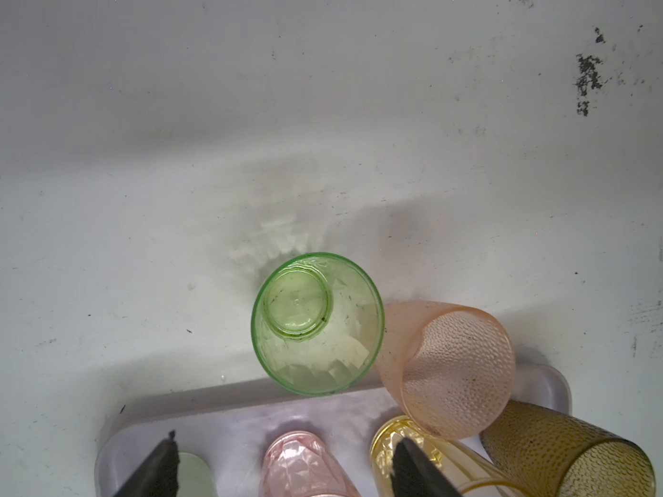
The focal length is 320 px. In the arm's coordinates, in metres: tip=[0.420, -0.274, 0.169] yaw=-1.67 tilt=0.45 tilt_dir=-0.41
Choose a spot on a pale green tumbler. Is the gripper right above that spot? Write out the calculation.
Pale green tumbler: pixel (319, 310)
Where the gripper would land: (251, 335)
Gap right in the picture ≈ 0.053 m
Gap up in the picture ≈ 0.016 m
Picture right, in the arm's axes = (cos(yaw), sin(yaw)) = (cos(-1.67), sin(-1.67)) = (-0.099, -0.995)
Picture up, in the arm's axes = (-sin(yaw), cos(yaw)) = (0.995, -0.099)
Move = gap right · picture right + gap up · picture up = 0.053 · (-0.099, -0.995) + 0.016 · (0.995, -0.099) = (0.011, -0.054) m
Target = tip + move = (0.420, -0.274) + (0.011, -0.054) = (0.431, -0.328) m
Length of the move = √(0.011² + (-0.054)²) = 0.055 m
Lined up (within 0.02 m)? 0.055 ≥ 0.02, so no
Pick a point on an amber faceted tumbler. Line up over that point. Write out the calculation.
Amber faceted tumbler: pixel (586, 471)
Where the gripper would land: (251, 335)
Gap right in the picture ≈ 0.200 m
Gap up in the picture ≈ -0.070 m
Picture right, in the arm's axes = (cos(yaw), sin(yaw)) = (cos(-1.67), sin(-1.67)) = (-0.099, -0.995)
Picture up, in the arm's axes = (-sin(yaw), cos(yaw)) = (0.995, -0.099)
Move = gap right · picture right + gap up · picture up = 0.200 · (-0.099, -0.995) + (-0.070) · (0.995, -0.099) = (-0.089, -0.192) m
Target = tip + move = (0.420, -0.274) + (-0.089, -0.192) = (0.331, -0.466) m
Length of the move = √((-0.089)² + (-0.192)²) = 0.212 m
Already lined up (within 0.02 m)? 0.212 ≥ 0.02, so no
